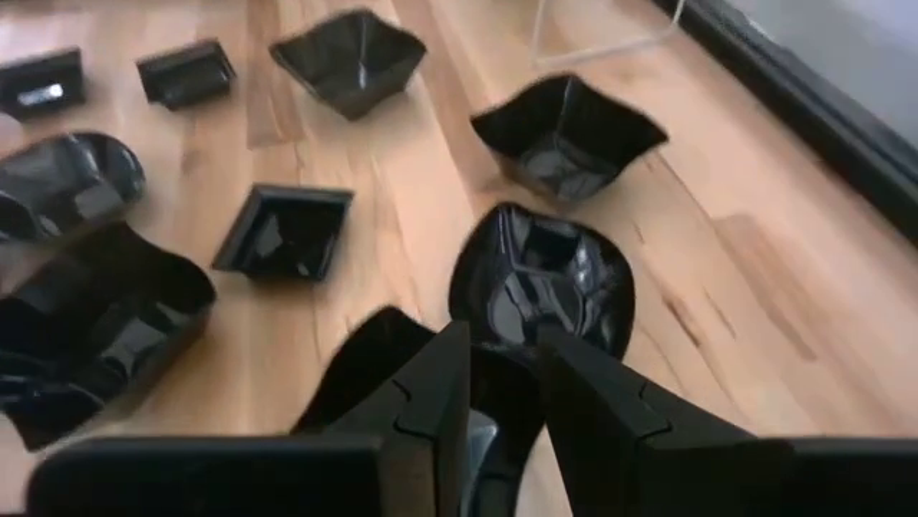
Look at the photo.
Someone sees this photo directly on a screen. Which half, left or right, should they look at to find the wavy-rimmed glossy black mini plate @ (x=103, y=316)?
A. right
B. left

B

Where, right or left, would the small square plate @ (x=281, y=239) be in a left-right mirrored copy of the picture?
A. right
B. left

A

